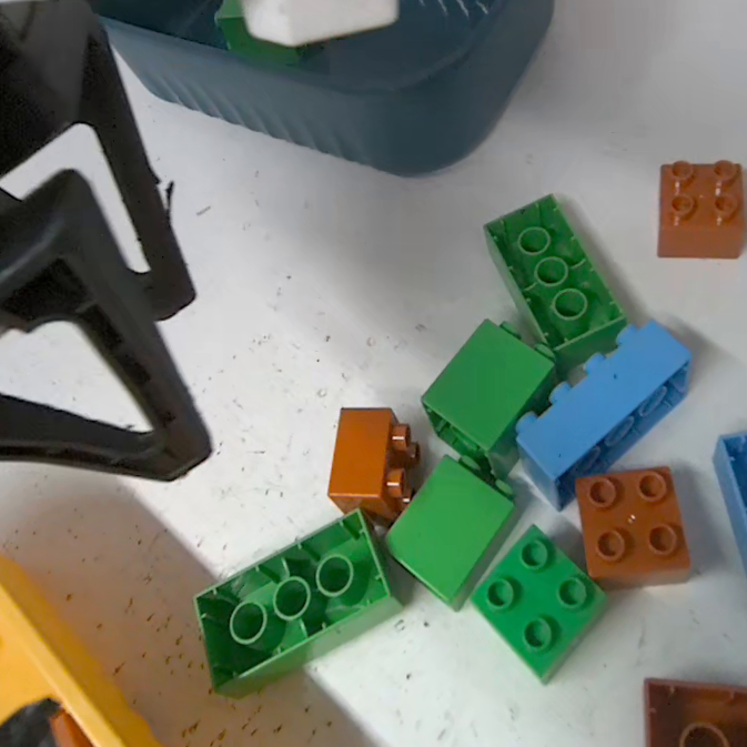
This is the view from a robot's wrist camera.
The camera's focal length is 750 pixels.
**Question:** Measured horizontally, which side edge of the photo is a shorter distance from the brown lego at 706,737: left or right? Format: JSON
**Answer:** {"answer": "right"}

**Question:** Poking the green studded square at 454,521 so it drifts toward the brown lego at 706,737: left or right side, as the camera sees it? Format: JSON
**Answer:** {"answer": "left"}

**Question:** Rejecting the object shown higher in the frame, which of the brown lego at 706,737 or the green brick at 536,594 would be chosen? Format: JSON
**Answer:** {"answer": "the brown lego"}

